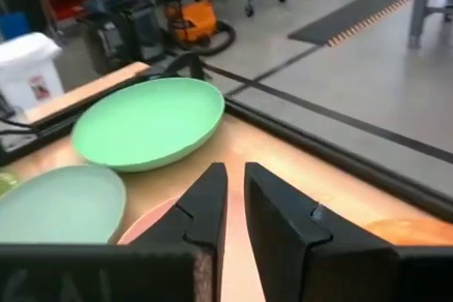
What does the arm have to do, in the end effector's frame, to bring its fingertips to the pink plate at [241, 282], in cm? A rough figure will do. In the end effector's own frame, reaching the pink plate at [241, 282] takes a move of 3 cm to the right, 20 cm down and 14 cm forward.
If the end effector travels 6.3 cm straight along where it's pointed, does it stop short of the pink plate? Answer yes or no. yes
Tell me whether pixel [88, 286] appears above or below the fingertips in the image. In the image, pixel [88, 286] is below the fingertips.
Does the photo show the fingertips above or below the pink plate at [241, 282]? In the photo, the fingertips are above the pink plate at [241, 282].
